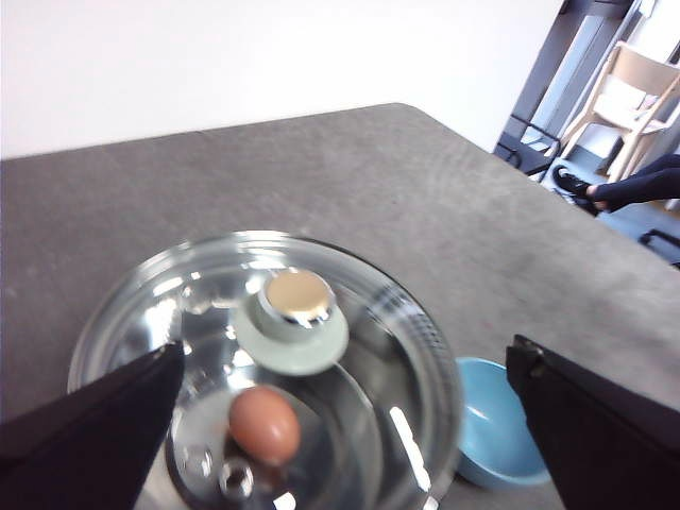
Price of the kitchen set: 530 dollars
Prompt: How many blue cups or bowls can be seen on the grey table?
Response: Just one

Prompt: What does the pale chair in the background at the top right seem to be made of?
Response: It seems to be made of light-coloured wood.

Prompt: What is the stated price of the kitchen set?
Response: 530 dollars

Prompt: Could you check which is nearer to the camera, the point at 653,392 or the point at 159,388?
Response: the point at 159,388

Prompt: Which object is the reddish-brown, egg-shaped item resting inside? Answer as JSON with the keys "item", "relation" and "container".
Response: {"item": "reddish-brown egg-shaped item", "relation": "in", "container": "large round silver bowl"}

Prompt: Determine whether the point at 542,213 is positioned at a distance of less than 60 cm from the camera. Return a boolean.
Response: false

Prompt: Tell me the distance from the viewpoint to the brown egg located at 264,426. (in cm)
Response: about 34 cm

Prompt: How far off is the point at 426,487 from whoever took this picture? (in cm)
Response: about 28 cm

